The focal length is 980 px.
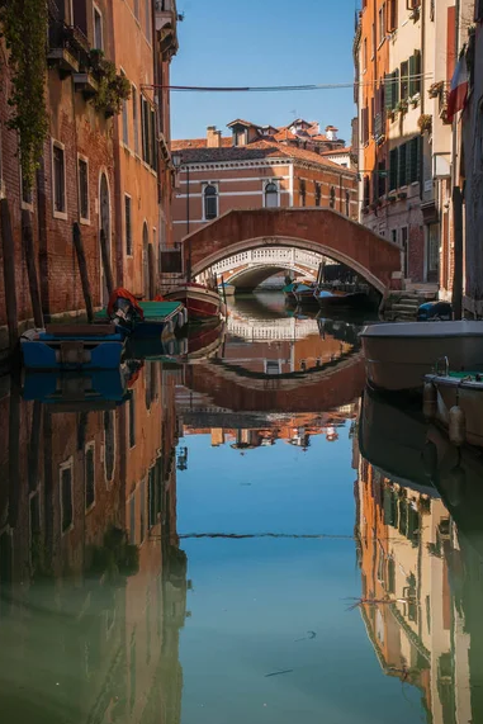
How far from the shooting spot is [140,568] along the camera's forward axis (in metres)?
3.82

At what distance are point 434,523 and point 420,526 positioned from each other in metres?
0.10

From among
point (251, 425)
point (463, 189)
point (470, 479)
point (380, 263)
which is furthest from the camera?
point (380, 263)

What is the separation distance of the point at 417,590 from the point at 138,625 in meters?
1.05

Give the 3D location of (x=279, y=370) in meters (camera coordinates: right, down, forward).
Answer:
(0.45, 0.11, 11.69)

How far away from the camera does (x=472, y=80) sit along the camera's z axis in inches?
541

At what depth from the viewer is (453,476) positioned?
17.9 ft

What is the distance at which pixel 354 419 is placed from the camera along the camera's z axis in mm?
7775

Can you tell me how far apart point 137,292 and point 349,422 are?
1238 centimetres

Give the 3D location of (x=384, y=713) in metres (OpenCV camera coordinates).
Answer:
(0.38, 0.93, 2.60)

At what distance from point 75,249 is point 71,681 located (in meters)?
11.5

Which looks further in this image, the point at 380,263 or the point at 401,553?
the point at 380,263

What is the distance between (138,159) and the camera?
1978 centimetres

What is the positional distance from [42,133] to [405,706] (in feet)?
31.7

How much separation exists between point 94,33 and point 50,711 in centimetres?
1441

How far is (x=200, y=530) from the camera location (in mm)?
4425

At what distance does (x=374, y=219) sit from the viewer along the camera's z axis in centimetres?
3123

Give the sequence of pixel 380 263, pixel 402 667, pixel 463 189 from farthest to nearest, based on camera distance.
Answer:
pixel 380 263, pixel 463 189, pixel 402 667

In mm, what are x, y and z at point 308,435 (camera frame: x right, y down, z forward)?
(479, 524, 6991)

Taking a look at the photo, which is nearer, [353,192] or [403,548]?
[403,548]

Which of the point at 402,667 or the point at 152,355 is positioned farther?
the point at 152,355

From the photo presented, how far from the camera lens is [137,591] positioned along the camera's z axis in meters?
3.54

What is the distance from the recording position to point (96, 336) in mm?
10479
